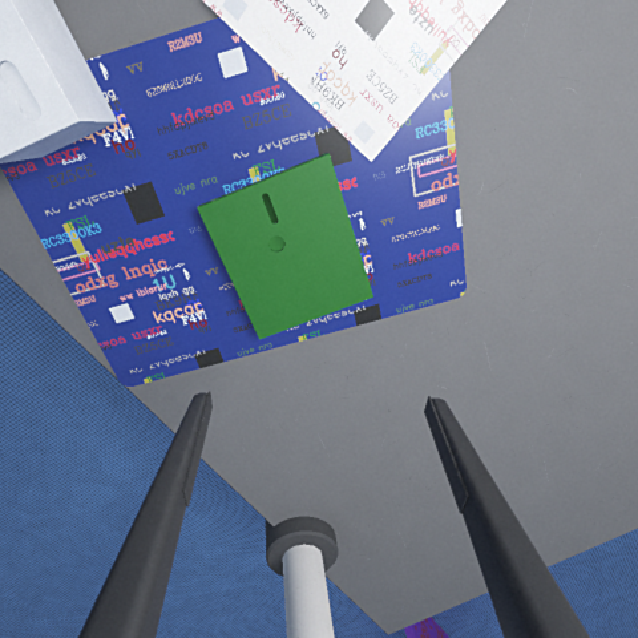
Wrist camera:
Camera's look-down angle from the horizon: 63 deg
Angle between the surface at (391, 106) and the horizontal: 0 deg
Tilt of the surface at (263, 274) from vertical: 90 deg
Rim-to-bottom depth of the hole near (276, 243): 0.3 centimeters
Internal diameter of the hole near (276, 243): 1.4 centimeters
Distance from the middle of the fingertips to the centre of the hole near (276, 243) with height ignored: 0.7 centimeters
